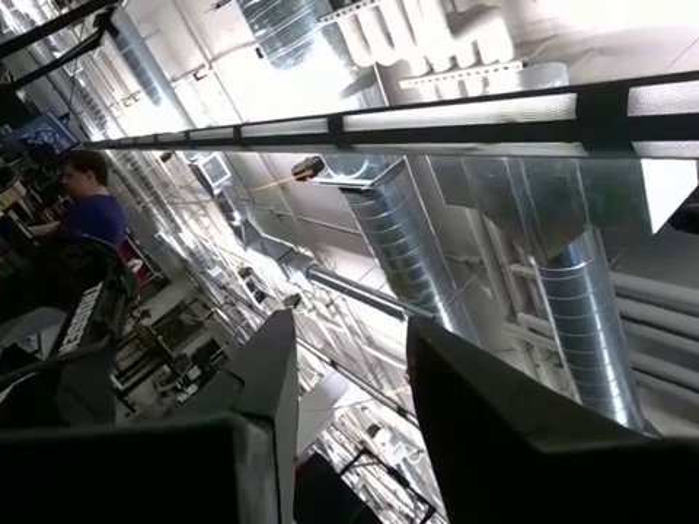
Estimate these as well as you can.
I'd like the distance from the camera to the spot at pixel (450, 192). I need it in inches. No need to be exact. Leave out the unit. 93
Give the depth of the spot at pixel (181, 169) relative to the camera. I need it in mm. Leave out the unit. 5625
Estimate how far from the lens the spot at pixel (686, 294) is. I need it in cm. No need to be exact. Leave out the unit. 230
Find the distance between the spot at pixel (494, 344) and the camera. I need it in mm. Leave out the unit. 3815
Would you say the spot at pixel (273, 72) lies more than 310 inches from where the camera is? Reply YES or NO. NO
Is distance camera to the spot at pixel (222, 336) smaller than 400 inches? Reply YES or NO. YES
